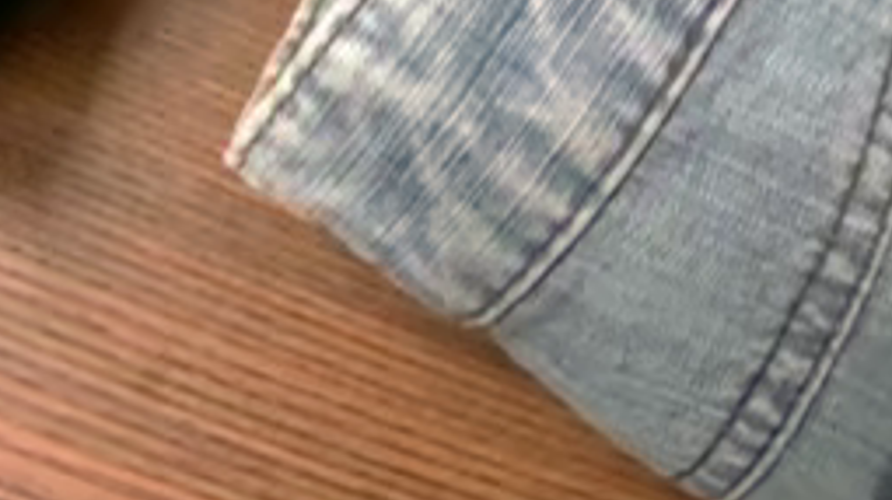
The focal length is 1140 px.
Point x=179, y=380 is 0 cm above the work surface.
